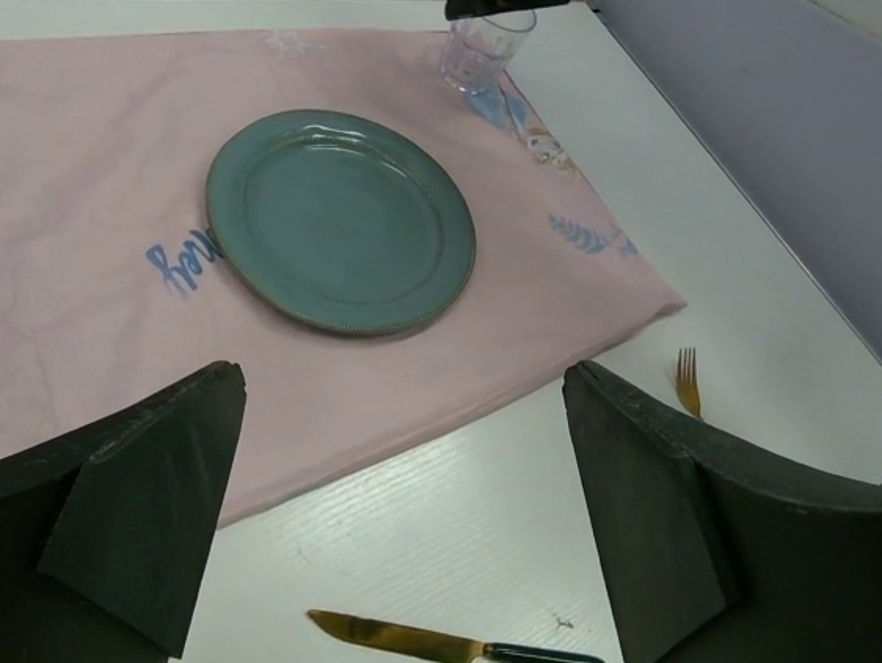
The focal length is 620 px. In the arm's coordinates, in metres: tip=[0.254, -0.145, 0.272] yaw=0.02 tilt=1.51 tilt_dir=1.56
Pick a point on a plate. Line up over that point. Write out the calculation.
Plate: pixel (338, 220)
Where the gripper would land: (261, 576)
Offset right in the picture: about 0.019 m
Offset up in the picture: about 0.265 m
Picture right, in the arm's axes = (cos(yaw), sin(yaw)) = (cos(0.02), sin(0.02)) = (1.000, 0.020)
Picture up, in the arm's axes = (-sin(yaw), cos(yaw)) = (-0.020, 1.000)
Move = offset right * picture right + offset up * picture up = 0.019 * (1.000, 0.020) + 0.265 * (-0.020, 1.000) = (0.014, 0.265) m
Goal = tip + move = (0.254, -0.145) + (0.014, 0.265) = (0.268, 0.120) m
Length of the move = sqrt(0.014^2 + 0.265^2) = 0.265 m
Already lined up (within 0.02 m)? 0.265 >= 0.02, so no
